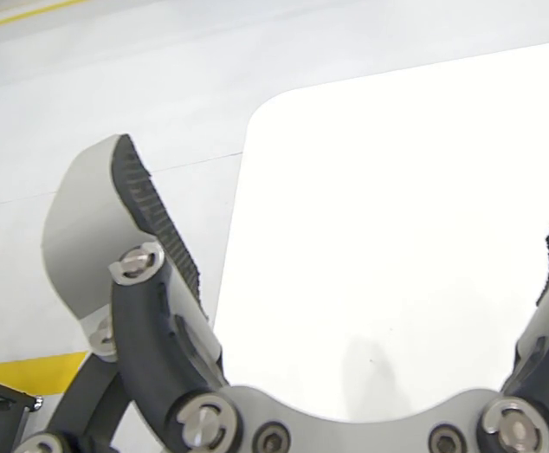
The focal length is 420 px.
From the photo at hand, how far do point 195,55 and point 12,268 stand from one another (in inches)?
42.23

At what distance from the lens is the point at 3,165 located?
1.778 metres

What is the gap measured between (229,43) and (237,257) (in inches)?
67.89

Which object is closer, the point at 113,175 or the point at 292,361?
the point at 113,175

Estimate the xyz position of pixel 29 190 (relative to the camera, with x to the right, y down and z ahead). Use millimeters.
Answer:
(-866, -136, 1633)

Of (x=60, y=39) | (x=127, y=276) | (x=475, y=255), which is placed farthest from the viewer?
(x=60, y=39)

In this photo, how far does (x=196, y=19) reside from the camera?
2.071 metres

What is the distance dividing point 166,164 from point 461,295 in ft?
4.417

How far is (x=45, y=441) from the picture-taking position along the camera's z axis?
0.087 m

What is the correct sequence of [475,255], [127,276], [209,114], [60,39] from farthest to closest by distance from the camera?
[60,39], [209,114], [475,255], [127,276]

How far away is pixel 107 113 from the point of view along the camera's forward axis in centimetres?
178.0

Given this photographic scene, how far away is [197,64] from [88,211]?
1.872 metres

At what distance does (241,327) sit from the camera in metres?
0.314

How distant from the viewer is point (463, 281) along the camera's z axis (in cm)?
27.3

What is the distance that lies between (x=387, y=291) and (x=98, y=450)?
0.746ft

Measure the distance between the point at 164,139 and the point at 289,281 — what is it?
1368 millimetres

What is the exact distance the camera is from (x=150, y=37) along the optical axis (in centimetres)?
207.8

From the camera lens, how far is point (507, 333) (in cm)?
24.7

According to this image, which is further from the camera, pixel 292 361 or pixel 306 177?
pixel 306 177

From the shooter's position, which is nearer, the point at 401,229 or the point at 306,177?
the point at 401,229

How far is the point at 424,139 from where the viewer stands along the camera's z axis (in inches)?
13.65

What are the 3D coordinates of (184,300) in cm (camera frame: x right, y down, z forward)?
(-1.9, 1.6, 9.9)

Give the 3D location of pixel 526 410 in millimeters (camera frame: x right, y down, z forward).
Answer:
(38, 28, 61)
